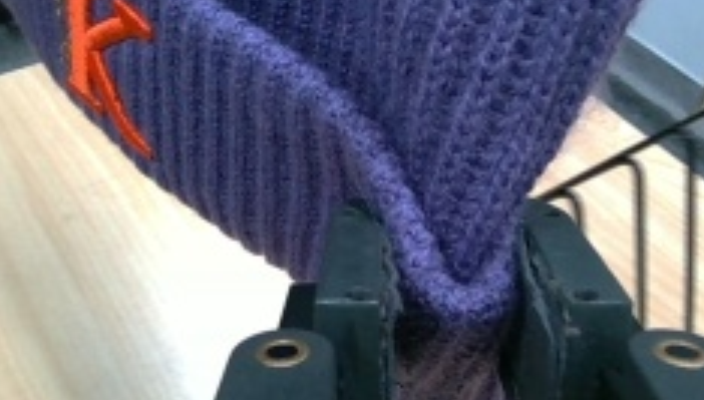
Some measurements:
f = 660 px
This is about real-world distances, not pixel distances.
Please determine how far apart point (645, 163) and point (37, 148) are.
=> 0.442 meters
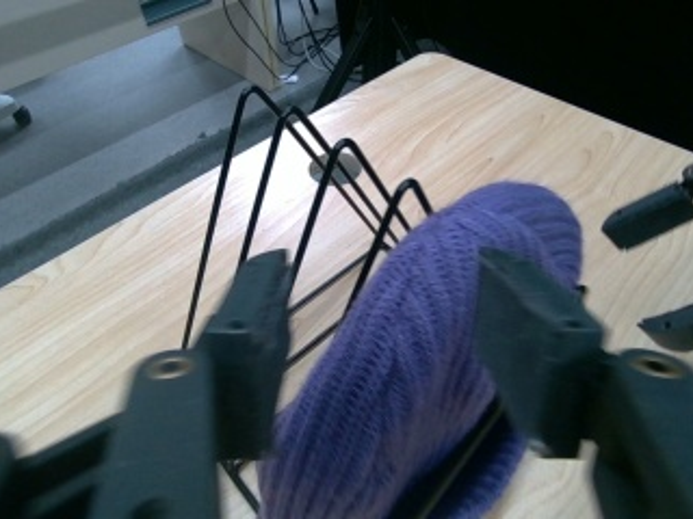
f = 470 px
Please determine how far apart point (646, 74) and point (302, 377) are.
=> 1.316 meters
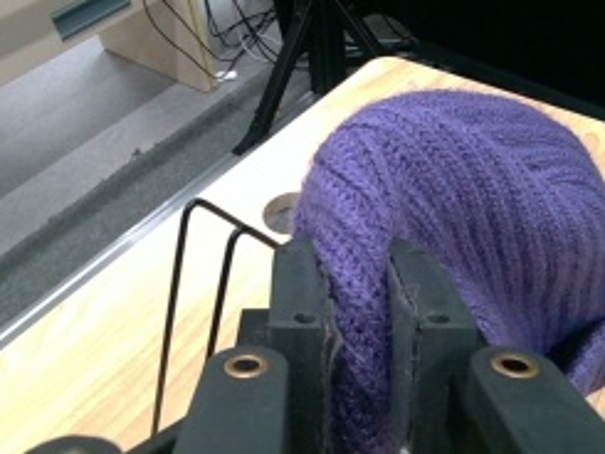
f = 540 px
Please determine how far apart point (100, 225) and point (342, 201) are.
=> 1.315 meters
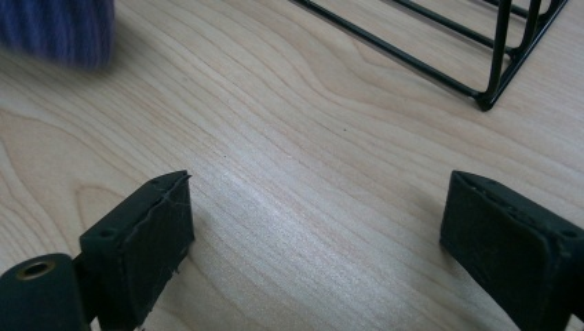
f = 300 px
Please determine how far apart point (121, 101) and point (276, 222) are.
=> 0.085 meters
